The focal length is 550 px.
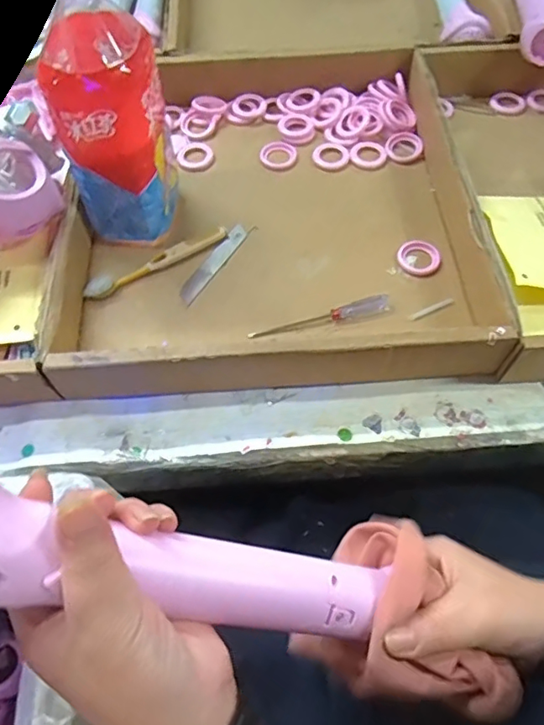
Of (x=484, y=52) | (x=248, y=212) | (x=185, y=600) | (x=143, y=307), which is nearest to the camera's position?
(x=185, y=600)

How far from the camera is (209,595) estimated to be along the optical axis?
0.825 ft

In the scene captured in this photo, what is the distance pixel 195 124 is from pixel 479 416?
417mm

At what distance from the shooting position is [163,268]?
0.489 metres

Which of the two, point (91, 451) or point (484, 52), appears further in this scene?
point (484, 52)

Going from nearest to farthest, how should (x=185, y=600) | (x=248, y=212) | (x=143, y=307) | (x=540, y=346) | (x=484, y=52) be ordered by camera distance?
(x=185, y=600)
(x=540, y=346)
(x=143, y=307)
(x=248, y=212)
(x=484, y=52)

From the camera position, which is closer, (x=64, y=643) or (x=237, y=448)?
(x=64, y=643)

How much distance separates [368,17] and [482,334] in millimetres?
513

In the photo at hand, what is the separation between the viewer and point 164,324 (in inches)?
18.39

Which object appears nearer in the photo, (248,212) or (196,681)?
(196,681)

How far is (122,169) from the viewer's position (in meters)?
0.429

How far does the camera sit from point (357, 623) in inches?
10.99

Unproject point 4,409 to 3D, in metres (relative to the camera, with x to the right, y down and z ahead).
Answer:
(-0.209, 0.037, 0.430)

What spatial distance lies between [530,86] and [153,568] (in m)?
0.627

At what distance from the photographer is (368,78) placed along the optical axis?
0.601m

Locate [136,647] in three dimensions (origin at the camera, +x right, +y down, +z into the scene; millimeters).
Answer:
(-52, 110, 212)

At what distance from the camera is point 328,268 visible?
494 millimetres

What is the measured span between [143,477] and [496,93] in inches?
21.69

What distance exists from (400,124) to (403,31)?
0.184 meters

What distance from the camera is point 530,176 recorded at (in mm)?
538

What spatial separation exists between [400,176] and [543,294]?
0.644 ft

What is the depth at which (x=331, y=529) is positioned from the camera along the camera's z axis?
521mm

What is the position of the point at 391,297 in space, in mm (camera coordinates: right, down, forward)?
(102, -56, 471)
